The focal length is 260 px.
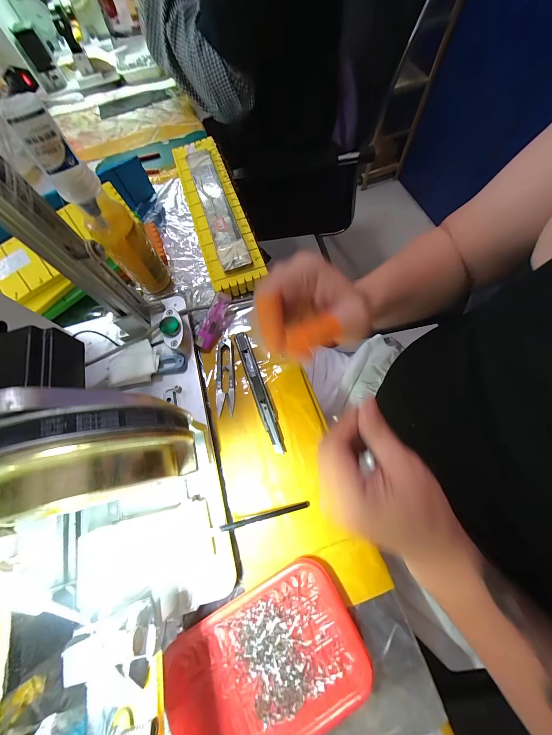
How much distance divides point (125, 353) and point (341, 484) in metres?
0.295

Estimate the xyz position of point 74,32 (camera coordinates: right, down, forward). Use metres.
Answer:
(-0.399, -0.664, 0.505)

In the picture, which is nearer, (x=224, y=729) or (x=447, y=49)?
(x=224, y=729)

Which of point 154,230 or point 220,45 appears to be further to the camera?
point 220,45

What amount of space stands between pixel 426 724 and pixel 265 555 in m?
0.184

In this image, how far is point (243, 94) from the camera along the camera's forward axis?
1.617ft

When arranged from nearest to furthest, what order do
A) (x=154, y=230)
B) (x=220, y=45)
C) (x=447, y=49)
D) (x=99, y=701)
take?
1. (x=99, y=701)
2. (x=154, y=230)
3. (x=220, y=45)
4. (x=447, y=49)

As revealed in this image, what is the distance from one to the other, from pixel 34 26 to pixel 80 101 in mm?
161

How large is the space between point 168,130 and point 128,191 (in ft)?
0.683

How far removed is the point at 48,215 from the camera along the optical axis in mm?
216

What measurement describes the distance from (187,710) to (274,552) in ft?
0.454

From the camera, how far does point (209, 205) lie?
0.408 meters

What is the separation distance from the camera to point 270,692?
222mm

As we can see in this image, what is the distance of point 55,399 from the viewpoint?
123mm

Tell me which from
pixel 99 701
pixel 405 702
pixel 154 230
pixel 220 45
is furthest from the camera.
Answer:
pixel 220 45

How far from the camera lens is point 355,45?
0.704 metres

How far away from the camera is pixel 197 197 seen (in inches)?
17.00

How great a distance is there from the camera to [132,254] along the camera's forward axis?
1.073 ft

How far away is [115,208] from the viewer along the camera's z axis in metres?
0.293

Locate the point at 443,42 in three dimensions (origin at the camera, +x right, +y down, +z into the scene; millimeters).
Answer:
(655, -1276, 1001)

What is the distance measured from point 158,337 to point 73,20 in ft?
2.268

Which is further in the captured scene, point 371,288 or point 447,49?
point 447,49

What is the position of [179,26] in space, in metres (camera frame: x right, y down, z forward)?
(-0.166, -0.586, 0.439)
